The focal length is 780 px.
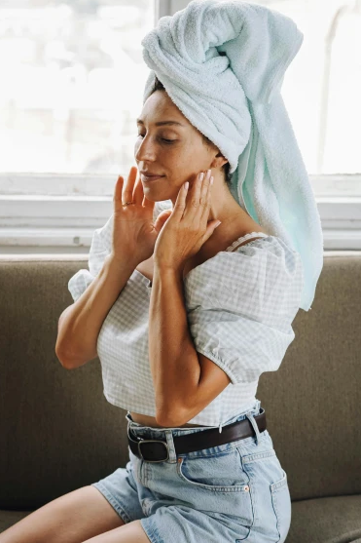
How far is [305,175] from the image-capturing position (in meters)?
1.54

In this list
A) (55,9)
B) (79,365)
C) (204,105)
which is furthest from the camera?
(55,9)

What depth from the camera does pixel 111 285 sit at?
1.63m

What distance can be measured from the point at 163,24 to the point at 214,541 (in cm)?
98

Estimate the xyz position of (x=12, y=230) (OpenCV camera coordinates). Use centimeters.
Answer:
(-50, -12, 233)

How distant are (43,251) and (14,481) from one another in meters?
0.72

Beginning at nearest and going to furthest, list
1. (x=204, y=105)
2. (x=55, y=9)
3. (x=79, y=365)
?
(x=204, y=105)
(x=79, y=365)
(x=55, y=9)

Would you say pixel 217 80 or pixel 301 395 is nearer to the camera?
pixel 217 80

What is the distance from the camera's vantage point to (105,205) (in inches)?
93.7

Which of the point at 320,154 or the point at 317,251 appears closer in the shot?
the point at 317,251

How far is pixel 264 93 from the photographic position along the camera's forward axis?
4.98 feet

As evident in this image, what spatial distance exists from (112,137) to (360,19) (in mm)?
856

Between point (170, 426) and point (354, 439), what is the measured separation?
711mm

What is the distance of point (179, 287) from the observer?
1474 mm

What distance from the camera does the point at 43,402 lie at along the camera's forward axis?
74.3 inches

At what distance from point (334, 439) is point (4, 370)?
0.83 m

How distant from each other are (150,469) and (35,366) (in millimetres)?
471

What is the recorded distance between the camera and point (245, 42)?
1473 mm

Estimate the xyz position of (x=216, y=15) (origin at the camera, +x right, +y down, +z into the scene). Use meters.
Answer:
(0.07, -0.47, 1.45)

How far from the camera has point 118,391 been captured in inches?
62.6

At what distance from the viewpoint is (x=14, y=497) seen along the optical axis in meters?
1.89

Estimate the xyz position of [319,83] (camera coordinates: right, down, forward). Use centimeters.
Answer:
(44, -59, 249)
